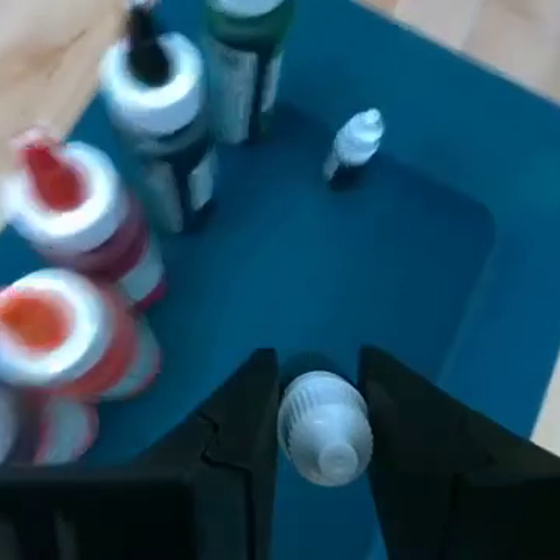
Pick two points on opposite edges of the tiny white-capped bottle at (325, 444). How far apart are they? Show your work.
Real size: about 2.1 cm
Edges: (325, 371), (325, 486)
Size in the image = 486 - 371 = 115 px
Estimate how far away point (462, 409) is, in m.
0.075
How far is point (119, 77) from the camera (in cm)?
14.2
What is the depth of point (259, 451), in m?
0.072
